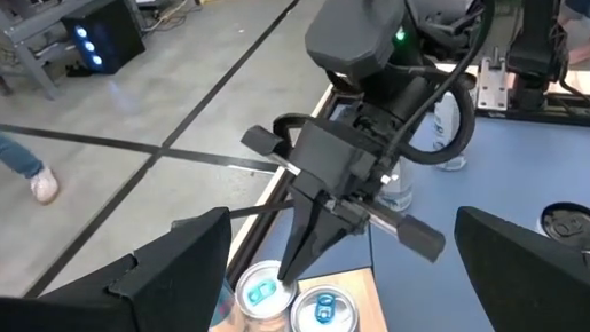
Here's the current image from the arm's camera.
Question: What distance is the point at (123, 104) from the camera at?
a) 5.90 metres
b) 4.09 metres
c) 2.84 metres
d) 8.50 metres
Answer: c

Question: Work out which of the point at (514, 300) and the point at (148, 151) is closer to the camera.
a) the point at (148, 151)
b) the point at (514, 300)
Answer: b

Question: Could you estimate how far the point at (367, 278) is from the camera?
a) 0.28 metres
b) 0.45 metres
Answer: b

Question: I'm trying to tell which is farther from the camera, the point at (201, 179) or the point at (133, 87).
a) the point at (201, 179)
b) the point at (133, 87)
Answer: b

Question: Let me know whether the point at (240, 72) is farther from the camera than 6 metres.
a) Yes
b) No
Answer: b

